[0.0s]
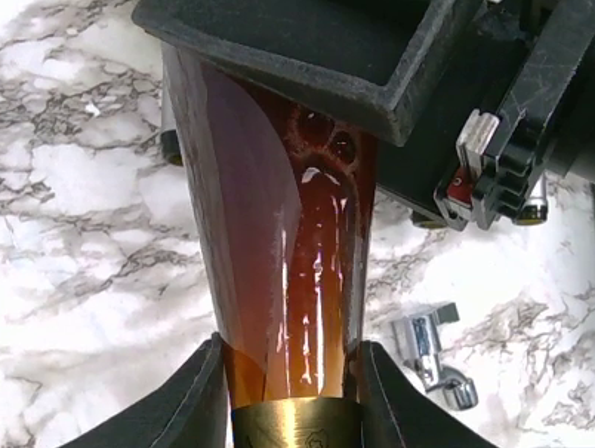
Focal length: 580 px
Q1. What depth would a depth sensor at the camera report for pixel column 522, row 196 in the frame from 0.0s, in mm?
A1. 157

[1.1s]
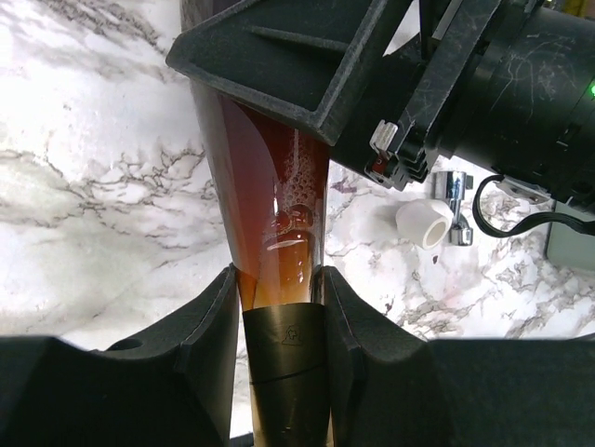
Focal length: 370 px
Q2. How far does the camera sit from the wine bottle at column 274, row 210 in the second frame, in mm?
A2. 135

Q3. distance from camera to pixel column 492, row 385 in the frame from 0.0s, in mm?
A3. 451

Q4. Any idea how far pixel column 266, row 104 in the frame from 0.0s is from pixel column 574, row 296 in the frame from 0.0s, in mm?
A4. 469

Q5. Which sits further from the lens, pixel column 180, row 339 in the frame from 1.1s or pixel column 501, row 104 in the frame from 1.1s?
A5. pixel column 501, row 104 in the frame from 1.1s

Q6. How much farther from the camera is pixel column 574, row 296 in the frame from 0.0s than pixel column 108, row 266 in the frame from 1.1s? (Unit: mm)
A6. 284

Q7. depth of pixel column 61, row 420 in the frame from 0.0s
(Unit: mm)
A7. 306

